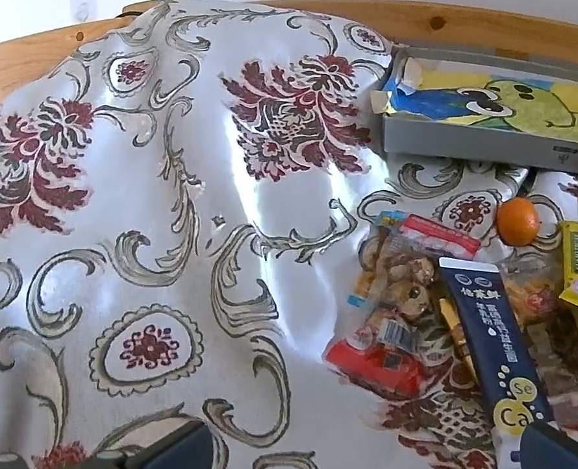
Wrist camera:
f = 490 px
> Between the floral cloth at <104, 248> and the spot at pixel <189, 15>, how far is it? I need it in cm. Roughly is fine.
32 cm
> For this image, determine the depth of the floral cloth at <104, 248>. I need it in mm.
The camera is 320 mm from the floral cloth at <104, 248>.
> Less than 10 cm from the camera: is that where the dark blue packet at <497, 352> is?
no
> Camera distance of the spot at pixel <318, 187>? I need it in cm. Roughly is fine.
Estimated at 39 cm.
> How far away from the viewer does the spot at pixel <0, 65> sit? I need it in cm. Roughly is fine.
Looks like 45 cm.
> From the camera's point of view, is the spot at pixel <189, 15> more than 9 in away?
yes
